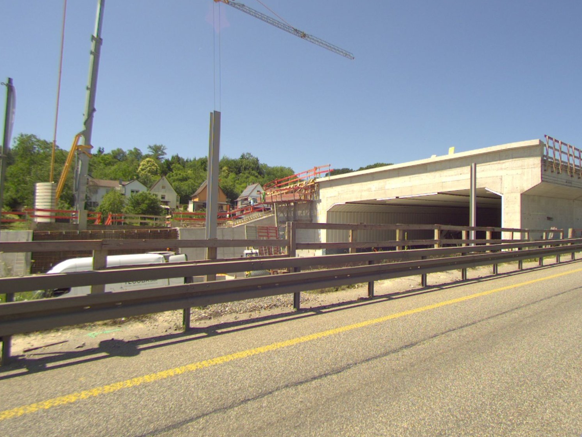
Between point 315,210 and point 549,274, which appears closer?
point 549,274

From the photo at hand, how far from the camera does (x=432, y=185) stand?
90.7 ft

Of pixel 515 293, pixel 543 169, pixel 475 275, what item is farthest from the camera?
pixel 543 169

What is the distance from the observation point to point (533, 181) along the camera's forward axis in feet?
73.7

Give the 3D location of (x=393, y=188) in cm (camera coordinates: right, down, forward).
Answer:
(807, -229, 3023)

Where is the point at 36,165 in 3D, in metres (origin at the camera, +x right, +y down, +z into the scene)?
(-44.46, -8.90, 69.17)

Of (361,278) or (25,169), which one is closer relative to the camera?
(361,278)

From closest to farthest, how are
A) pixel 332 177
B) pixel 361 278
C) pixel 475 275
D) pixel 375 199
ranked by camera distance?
pixel 361 278, pixel 475 275, pixel 375 199, pixel 332 177

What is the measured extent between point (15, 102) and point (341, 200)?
102ft

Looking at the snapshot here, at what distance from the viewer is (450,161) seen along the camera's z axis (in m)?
27.5

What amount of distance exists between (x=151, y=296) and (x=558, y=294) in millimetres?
13950

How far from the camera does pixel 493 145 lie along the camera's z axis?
24.0 m

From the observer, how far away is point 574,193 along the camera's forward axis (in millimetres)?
27573

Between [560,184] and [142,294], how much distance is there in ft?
81.5

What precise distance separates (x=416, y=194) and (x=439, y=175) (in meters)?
2.21

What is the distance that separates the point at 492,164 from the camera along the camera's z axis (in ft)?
79.8

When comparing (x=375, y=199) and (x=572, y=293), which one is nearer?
(x=572, y=293)

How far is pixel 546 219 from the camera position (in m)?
25.1

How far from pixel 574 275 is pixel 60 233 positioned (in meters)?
29.9

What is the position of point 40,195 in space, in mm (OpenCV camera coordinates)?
(-21641, -1905, 34161)

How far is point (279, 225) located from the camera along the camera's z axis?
38.0 m

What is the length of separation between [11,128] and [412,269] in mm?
7245

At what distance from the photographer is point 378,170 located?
31406mm
